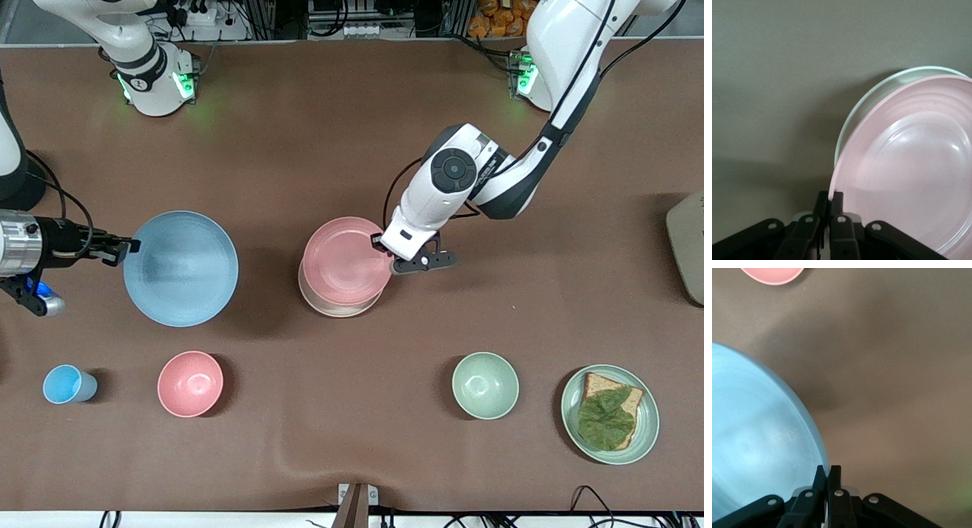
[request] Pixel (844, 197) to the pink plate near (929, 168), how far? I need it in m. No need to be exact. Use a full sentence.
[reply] Taking depth into account, pixel (844, 197) and the pink plate near (929, 168) are 0.08 metres apart.
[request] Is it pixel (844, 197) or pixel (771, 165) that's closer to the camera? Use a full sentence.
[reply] Of pixel (844, 197) and pixel (771, 165), the lower depth value goes to pixel (844, 197).
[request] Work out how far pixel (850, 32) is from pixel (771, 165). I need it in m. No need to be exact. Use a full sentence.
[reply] The distance separating pixel (850, 32) and pixel (771, 165) is roughly 0.16 metres.
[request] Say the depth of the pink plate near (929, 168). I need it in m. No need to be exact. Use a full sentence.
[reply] The camera sees the pink plate near (929, 168) at a depth of 0.19 metres.
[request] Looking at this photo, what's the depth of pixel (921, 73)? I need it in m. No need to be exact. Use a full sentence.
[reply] Pixel (921, 73) has a depth from the camera of 0.22 metres.
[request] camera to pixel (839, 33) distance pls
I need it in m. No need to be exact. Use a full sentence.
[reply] The camera is separated from pixel (839, 33) by 0.21 metres.
